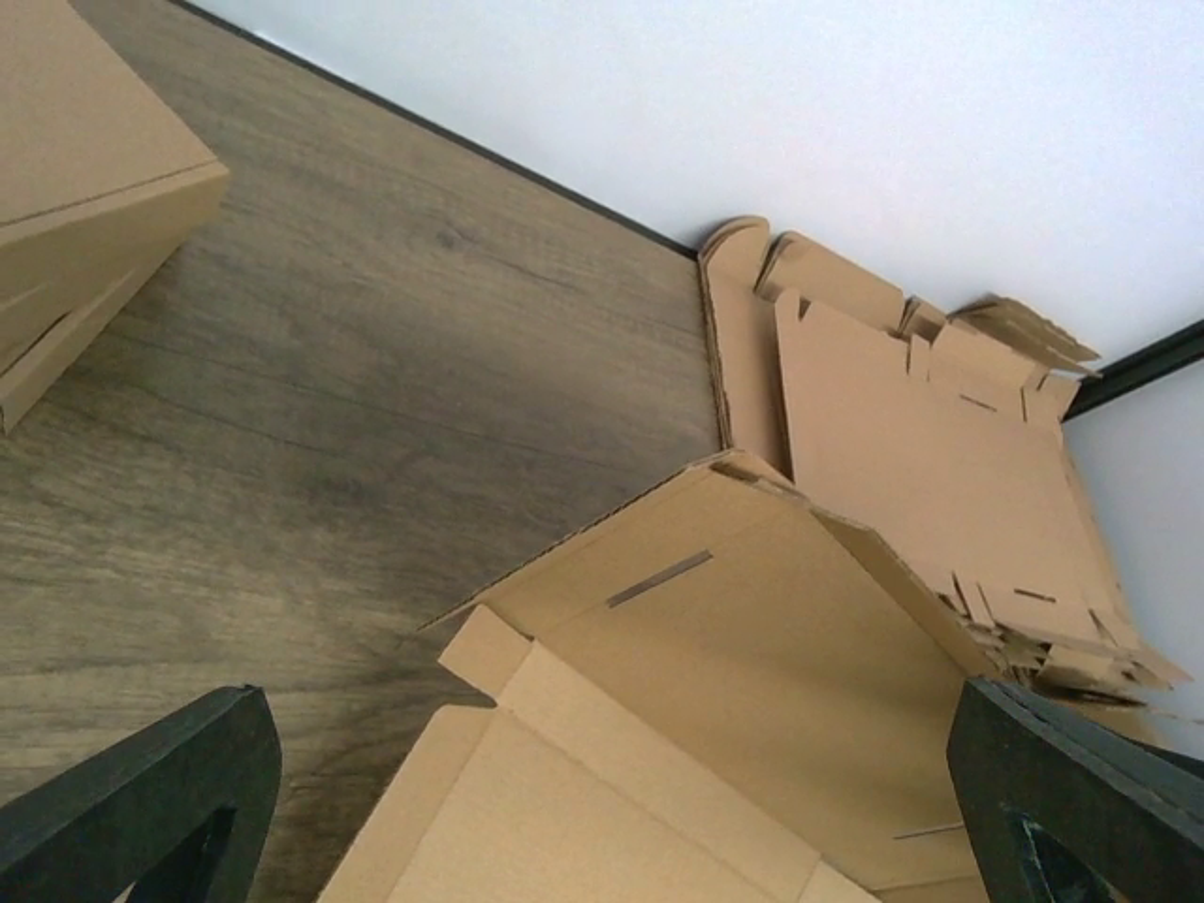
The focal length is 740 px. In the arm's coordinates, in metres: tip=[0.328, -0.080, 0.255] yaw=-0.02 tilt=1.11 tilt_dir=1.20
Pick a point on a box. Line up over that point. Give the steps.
Box: pixel (106, 179)
Going straight down, the gripper lands at: (240, 852)
Error right in the image ≈ -0.109 m
Error up in the image ≈ 0.191 m
Image right, in the arm's axes = (cos(yaw), sin(yaw)) = (cos(-0.02), sin(-0.02)) = (1.000, -0.020)
Image up, in the arm's axes = (-sin(yaw), cos(yaw)) = (0.020, 1.000)
Move = error right × image right + error up × image up = -0.109 × (1.000, -0.020) + 0.191 × (0.020, 1.000) = (-0.105, 0.193) m
New position = tip + move = (0.328, -0.080) + (-0.105, 0.193) = (0.223, 0.113) m
Length of the move = √((-0.105)² + 0.193²) = 0.220 m
Lined up to begin with (within 0.02 m)? 0.220 ≥ 0.02, so no
